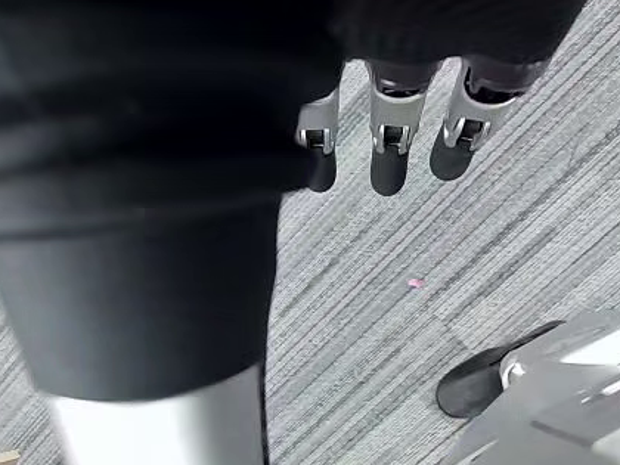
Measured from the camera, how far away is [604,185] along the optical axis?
56.4cm

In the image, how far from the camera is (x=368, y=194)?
2.113 feet

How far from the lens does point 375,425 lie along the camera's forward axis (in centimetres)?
58.2

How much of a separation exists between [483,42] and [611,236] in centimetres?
58.9

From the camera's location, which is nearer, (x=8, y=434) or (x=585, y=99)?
(x=585, y=99)

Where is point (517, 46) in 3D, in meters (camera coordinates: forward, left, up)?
(0.079, -0.035, 0.031)

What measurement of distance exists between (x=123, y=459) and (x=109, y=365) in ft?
0.043

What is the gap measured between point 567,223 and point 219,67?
0.619m

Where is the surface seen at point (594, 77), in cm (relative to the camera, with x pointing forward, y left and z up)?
(59.1, -36.4, 19.7)

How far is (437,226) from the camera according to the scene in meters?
0.609

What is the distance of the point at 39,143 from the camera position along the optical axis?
43 millimetres

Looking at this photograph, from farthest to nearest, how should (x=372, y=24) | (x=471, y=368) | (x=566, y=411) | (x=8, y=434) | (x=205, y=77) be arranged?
(x=8, y=434) > (x=471, y=368) > (x=566, y=411) > (x=372, y=24) > (x=205, y=77)

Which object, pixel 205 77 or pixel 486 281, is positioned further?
pixel 486 281

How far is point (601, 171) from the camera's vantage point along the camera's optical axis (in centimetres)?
56.8

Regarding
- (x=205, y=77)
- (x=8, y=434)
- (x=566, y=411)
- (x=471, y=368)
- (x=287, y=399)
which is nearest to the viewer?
(x=205, y=77)

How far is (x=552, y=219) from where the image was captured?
1.875 ft

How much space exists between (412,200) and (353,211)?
3.31 inches

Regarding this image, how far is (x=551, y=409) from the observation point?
0.586 feet

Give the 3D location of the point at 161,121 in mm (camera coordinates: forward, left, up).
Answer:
(46, 15, 11)

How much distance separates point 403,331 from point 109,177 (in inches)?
23.20

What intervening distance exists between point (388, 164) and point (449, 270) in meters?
0.431

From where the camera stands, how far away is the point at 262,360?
0.060 m

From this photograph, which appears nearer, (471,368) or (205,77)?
(205,77)
